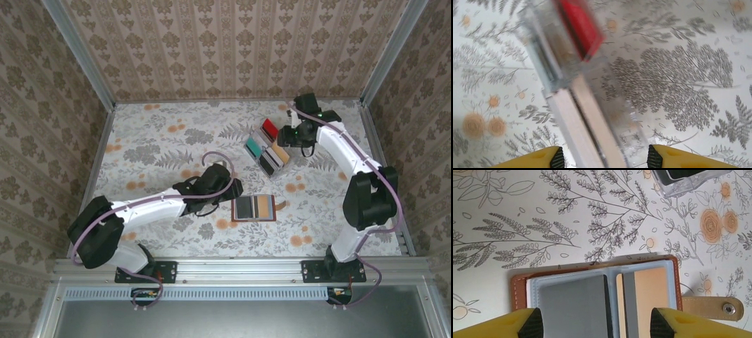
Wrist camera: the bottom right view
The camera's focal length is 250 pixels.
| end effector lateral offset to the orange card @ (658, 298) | right 2.1in |
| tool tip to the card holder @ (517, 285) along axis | 2.3in |
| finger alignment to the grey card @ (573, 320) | left 0.6in and down 2.4in |
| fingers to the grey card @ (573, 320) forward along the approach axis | 2.3in |
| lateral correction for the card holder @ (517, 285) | left |
